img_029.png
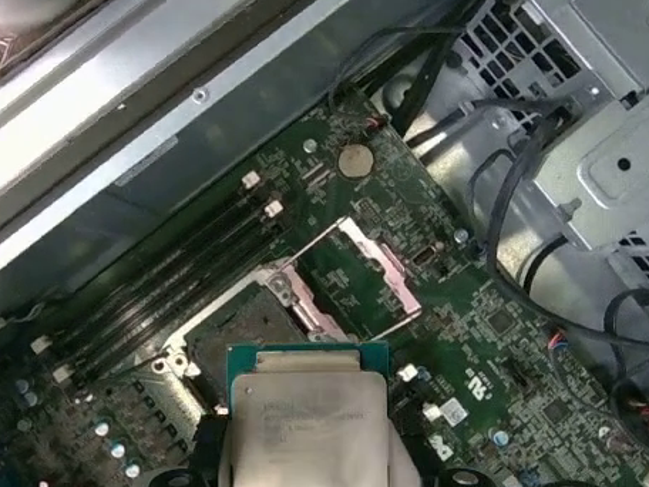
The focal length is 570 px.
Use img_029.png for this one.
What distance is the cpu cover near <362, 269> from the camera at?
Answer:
327 mm or so.
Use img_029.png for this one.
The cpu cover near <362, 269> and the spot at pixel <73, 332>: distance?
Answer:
Best guess: 168 mm.
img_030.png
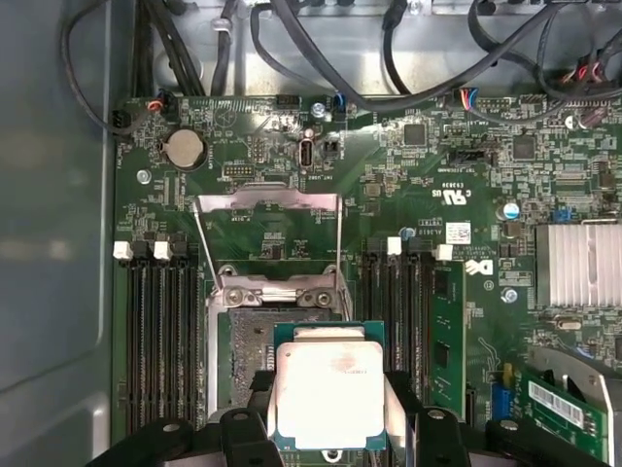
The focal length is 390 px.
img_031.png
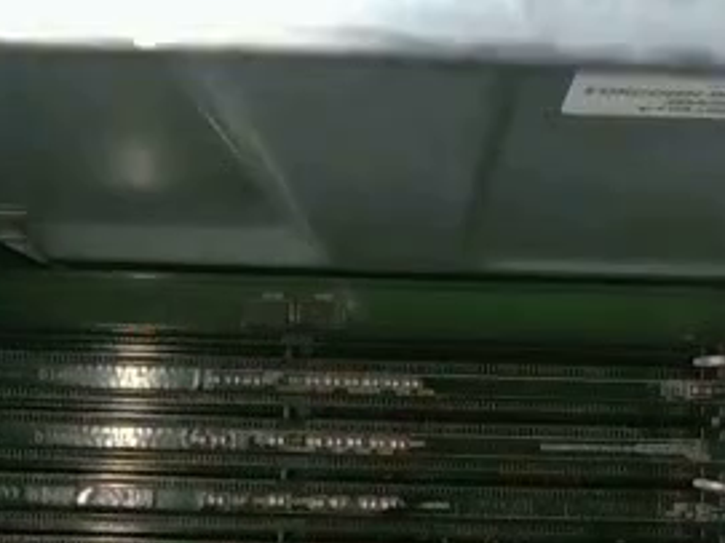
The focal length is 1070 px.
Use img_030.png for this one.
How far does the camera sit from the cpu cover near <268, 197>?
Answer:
The camera is 206 mm from the cpu cover near <268, 197>.
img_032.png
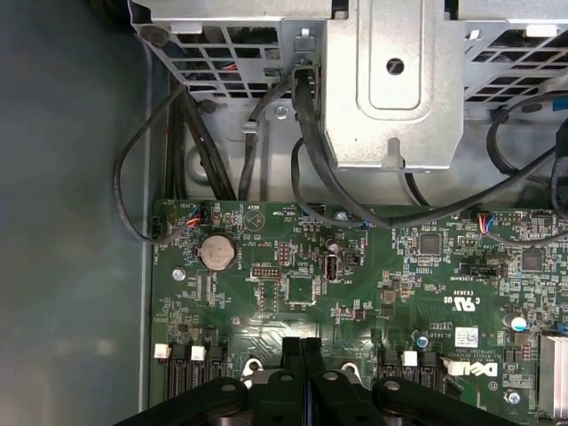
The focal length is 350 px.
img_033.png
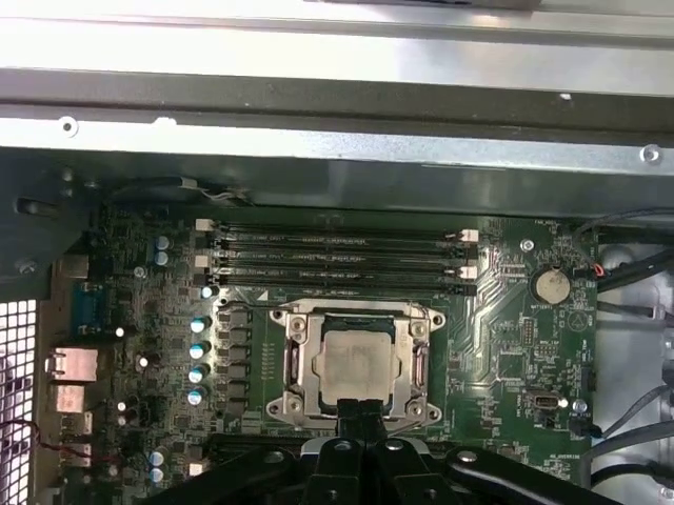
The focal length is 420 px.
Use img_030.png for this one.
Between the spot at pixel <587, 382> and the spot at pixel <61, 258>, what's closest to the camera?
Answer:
The nearer one is the spot at pixel <587, 382>.
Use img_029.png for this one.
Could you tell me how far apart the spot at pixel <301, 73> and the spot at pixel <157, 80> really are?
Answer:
Approximately 96 mm.
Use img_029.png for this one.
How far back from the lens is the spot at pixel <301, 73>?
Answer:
About 256 mm from the camera.
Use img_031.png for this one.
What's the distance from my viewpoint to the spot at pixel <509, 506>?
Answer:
Looks like 179 mm.
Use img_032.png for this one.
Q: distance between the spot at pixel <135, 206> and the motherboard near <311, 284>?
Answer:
I get 107 mm.
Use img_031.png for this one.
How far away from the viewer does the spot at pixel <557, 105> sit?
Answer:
That's 84 mm.
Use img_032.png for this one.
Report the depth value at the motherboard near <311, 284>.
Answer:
It's roughly 205 mm from the lens.
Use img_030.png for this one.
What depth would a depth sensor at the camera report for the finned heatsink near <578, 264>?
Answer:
190 mm.
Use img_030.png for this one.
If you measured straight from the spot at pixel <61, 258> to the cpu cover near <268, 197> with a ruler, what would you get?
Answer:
That's roughly 100 mm.
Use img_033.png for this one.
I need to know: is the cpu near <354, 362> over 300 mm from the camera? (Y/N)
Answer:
N
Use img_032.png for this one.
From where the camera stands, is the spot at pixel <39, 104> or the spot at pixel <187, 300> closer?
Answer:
It's the spot at pixel <39, 104>.
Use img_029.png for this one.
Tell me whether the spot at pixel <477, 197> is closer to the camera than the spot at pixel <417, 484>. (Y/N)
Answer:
N
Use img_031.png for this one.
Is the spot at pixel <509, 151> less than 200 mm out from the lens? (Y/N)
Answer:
Y
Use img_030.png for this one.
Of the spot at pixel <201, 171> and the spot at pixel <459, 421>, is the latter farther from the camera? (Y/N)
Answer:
N
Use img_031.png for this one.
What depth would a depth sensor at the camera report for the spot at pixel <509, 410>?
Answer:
Depth: 181 mm.
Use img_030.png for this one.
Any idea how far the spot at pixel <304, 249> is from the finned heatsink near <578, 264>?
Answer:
They're about 137 mm apart.
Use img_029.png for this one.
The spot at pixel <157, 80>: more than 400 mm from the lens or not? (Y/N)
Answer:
N
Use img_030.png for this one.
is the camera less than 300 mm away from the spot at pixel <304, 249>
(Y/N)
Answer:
Y
